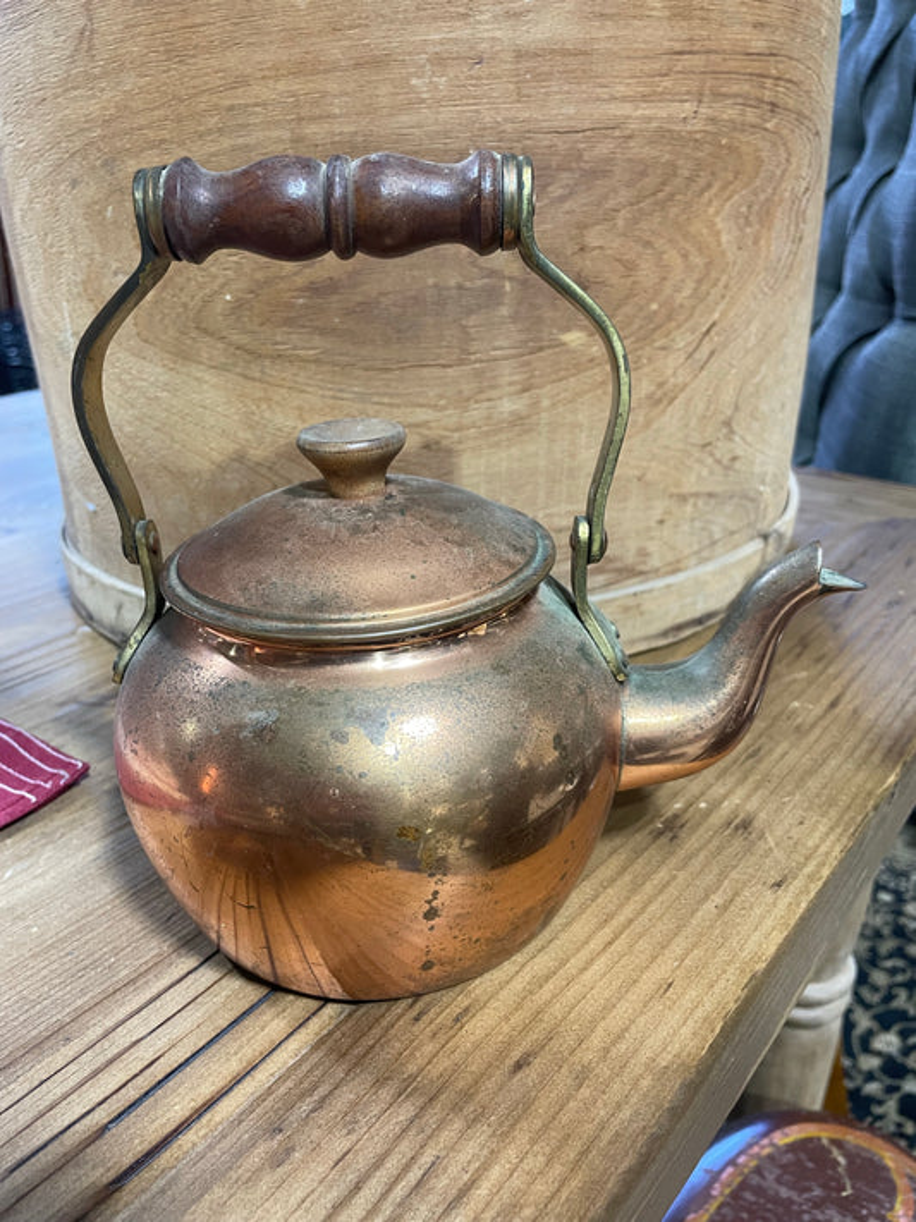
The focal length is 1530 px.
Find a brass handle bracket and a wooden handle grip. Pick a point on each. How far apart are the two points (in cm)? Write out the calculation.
Brass handle bracket: at (449, 226), depth: about 40.1 cm
Wooden handle grip: at (334, 207), depth: about 39.2 cm
Gap in the image plane: about 3.0 cm
Depth gap = 40.1 - 39.2 = 0.9 cm
Total distance = sqrt(gap in the image plane^2 + depth gap^2) = sqrt(3.0^2 + 0.9^2) = 3.1 cm
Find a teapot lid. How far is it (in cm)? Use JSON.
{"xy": [358, 554], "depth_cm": 40.4}
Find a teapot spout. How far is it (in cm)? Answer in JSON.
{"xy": [717, 676], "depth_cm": 46.9}
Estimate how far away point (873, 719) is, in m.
0.59
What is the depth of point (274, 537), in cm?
41.6
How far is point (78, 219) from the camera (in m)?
0.56
